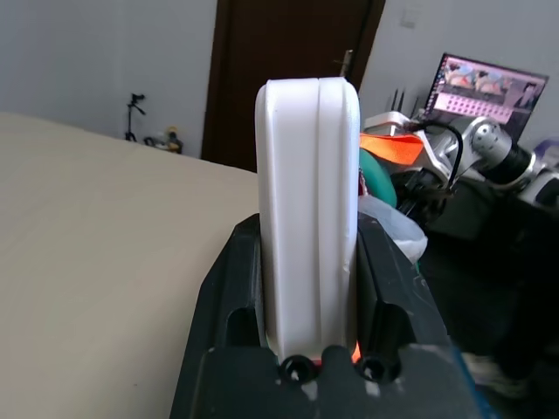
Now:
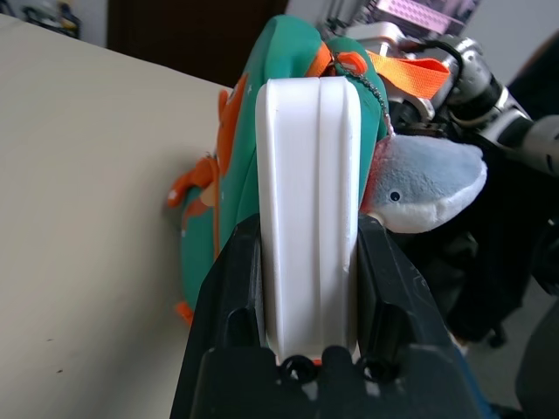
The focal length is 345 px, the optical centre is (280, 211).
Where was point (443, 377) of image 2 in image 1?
on the gripper
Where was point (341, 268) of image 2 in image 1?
moved
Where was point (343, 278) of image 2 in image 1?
moved
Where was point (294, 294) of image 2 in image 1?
moved
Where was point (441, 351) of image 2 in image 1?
on the gripper
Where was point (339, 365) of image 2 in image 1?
on the gripper
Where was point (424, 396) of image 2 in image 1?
on the gripper
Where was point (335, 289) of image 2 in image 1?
moved
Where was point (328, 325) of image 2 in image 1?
moved
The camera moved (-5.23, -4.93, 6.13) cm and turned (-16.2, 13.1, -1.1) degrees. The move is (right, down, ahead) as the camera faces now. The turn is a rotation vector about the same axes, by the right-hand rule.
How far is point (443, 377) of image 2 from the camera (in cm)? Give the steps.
Same point in image 1: it moves with the camera, so can't triangulate
Depth ≈ 6.0 cm
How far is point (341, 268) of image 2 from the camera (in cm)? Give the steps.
Same point in image 1: it moved, so can't triangulate
Depth ≈ 9.8 cm
